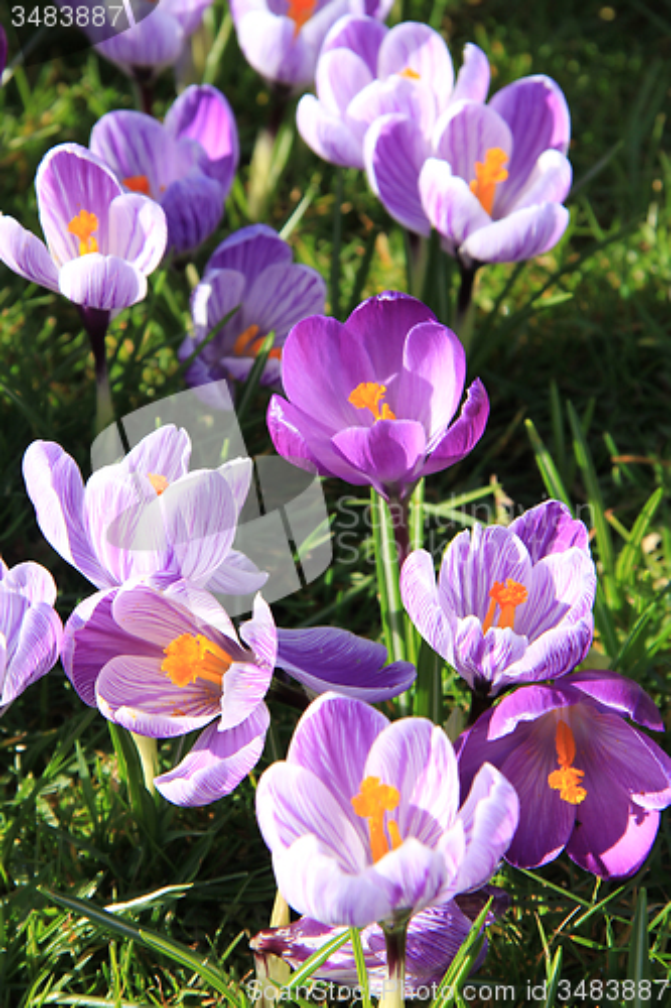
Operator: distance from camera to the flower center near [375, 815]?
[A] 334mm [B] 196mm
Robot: [A] 334mm
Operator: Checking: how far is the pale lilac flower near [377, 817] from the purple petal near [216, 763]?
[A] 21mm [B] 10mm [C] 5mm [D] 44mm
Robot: [D] 44mm
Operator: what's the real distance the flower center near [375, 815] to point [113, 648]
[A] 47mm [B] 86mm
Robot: [B] 86mm
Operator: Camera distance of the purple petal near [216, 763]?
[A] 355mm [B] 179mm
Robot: [A] 355mm
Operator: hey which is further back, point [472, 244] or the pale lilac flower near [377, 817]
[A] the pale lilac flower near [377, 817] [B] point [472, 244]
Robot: [B] point [472, 244]
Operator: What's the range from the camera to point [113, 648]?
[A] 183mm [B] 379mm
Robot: [B] 379mm
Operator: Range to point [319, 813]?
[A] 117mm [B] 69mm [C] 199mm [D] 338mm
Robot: [D] 338mm
